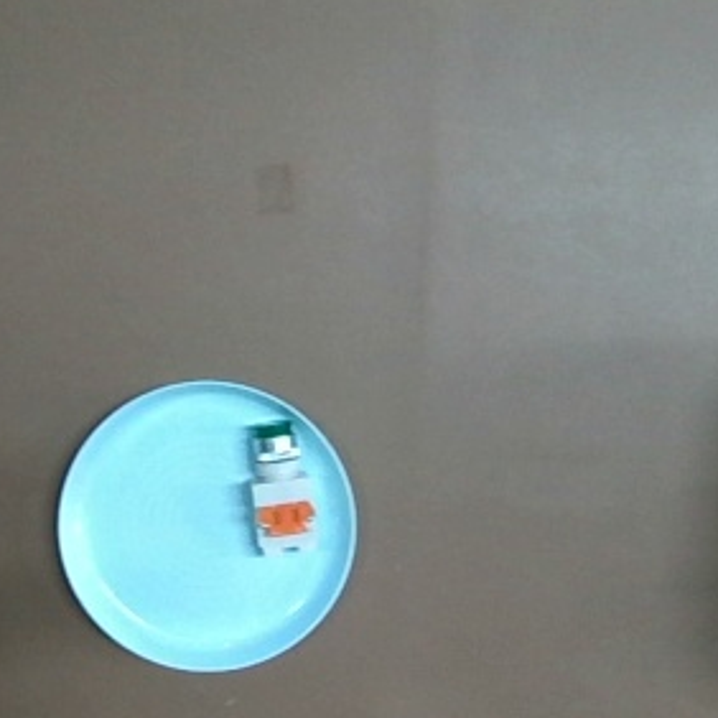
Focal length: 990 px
| depth reading for the blue plate | 63.3 centimeters |
| the blue plate_width | 18.6 centimeters |
